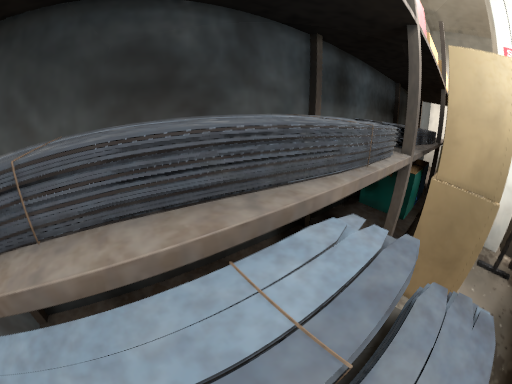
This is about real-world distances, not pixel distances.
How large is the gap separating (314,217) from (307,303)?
3.543 ft

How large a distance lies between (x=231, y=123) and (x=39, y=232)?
242 mm

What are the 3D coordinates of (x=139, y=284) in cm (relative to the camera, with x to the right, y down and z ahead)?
(-41.8, 33.2, 64.9)

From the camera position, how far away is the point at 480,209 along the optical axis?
45.4 centimetres

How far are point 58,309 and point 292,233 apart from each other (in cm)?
106.7

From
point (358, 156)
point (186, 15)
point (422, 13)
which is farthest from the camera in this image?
point (422, 13)

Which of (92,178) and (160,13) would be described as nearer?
(92,178)

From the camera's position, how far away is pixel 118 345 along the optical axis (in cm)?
9.0

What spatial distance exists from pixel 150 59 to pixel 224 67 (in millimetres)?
236

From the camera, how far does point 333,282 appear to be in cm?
15.1

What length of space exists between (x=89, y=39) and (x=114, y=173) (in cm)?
49.6

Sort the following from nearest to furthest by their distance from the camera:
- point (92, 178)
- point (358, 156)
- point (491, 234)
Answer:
point (92, 178), point (358, 156), point (491, 234)

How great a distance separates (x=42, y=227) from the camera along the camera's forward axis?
140 mm

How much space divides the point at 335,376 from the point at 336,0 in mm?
754

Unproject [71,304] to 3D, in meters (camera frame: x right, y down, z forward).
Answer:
(-0.646, 0.394, 0.486)

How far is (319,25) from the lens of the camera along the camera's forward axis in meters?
0.63

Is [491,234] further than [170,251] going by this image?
Yes

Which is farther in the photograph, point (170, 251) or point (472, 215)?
point (472, 215)

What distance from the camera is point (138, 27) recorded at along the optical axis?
1.318 ft

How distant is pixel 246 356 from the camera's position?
97mm

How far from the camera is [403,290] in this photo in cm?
14.6

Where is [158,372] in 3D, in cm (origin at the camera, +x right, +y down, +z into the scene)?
(-5.3, 9.8, 8.0)

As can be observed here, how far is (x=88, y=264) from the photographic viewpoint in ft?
0.43
